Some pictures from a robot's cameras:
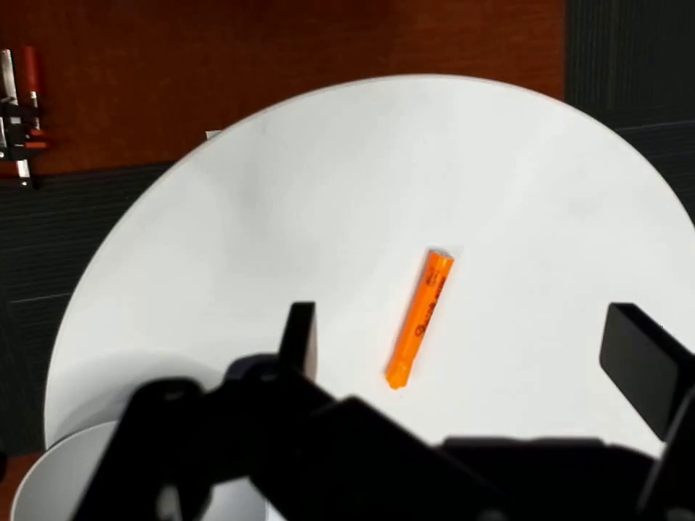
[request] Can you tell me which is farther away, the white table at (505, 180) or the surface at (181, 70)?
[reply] The surface at (181, 70)
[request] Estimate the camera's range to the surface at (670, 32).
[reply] Approximately 115 centimeters
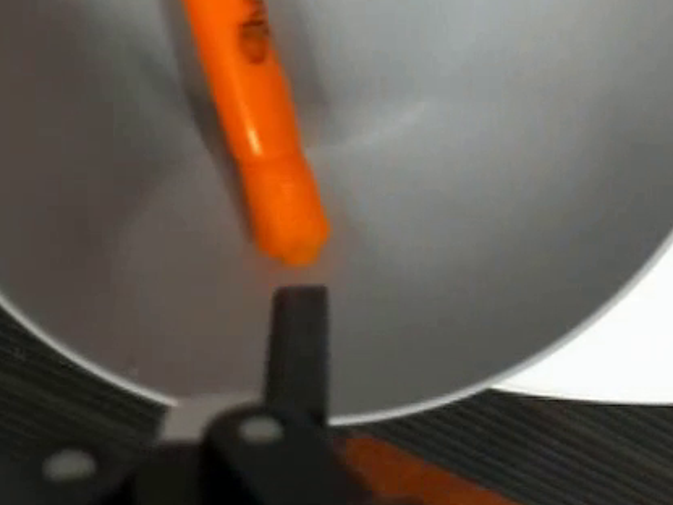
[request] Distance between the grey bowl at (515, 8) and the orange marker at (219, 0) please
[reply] Approximately 8 centimeters
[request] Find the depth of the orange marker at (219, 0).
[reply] Approximately 26 centimeters
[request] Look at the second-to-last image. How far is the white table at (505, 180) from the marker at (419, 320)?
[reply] Approximately 13 centimeters
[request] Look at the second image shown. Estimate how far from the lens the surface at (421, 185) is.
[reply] Approximately 29 centimeters
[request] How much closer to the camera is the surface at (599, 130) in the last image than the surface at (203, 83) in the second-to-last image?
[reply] 77 centimeters
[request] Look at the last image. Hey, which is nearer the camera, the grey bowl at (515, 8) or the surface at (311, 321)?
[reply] The surface at (311, 321)
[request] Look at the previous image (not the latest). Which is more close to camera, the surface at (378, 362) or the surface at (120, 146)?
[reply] The surface at (378, 362)
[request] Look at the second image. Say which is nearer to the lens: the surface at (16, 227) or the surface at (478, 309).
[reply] The surface at (16, 227)
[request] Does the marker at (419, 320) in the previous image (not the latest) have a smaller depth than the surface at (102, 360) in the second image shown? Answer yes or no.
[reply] No
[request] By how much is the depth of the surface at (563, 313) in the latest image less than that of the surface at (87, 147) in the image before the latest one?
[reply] 79 centimeters
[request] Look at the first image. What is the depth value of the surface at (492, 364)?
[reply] Approximately 46 centimeters
